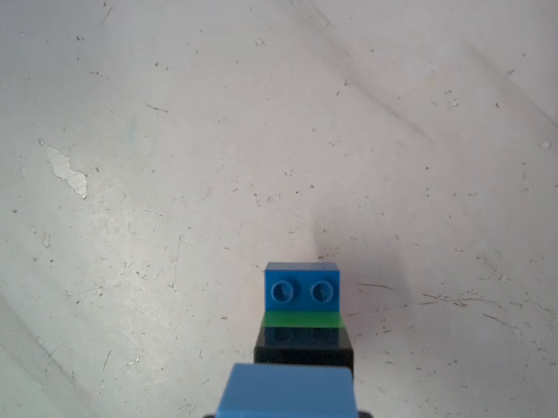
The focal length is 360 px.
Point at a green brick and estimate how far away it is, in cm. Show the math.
Position in the image: (276, 318)
Opposite edges: (263, 319), (342, 319)
Size in pixels = 342 - 263 = 79 px
Physical size ≈ 3.1 cm
Distance = focal length · physical size / size in pixels = 360 · 3.1 / 79 = 14.1 cm
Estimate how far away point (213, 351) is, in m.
0.214
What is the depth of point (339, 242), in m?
0.206
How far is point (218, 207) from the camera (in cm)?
20.8
